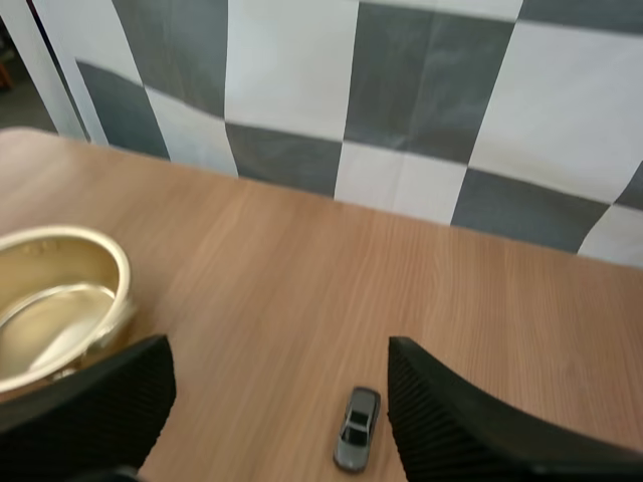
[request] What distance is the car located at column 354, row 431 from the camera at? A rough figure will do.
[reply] Around 0.31m
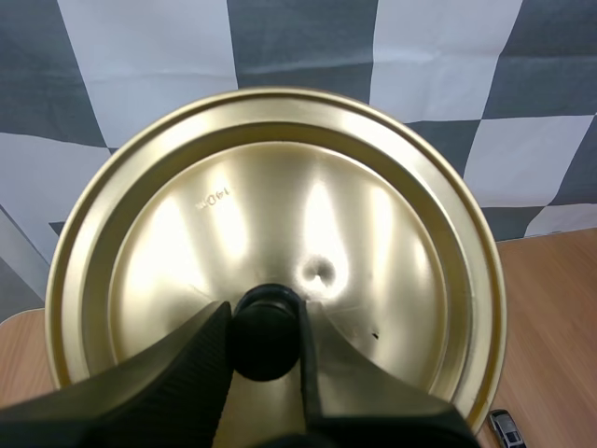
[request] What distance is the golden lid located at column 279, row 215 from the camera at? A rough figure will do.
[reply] Around 0.15m
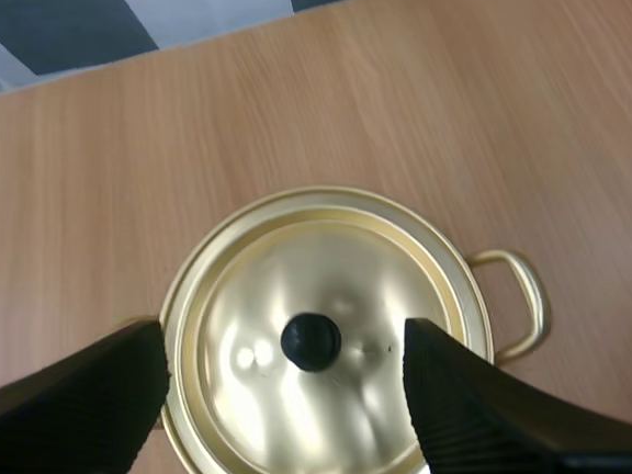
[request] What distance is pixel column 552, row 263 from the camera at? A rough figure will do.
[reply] Around 0.28m
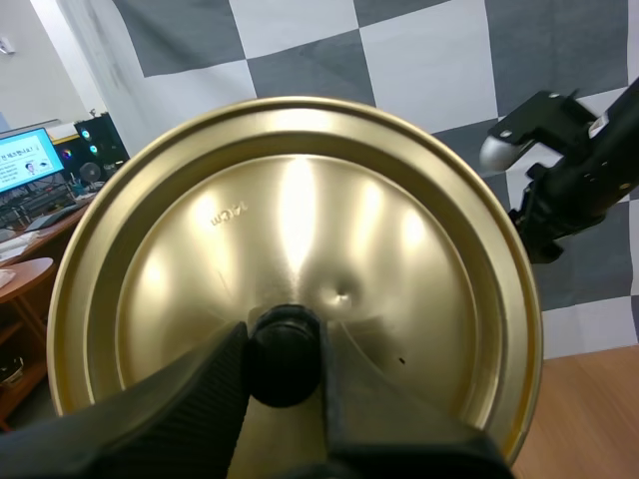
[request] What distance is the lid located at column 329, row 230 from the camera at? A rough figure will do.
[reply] Around 0.15m
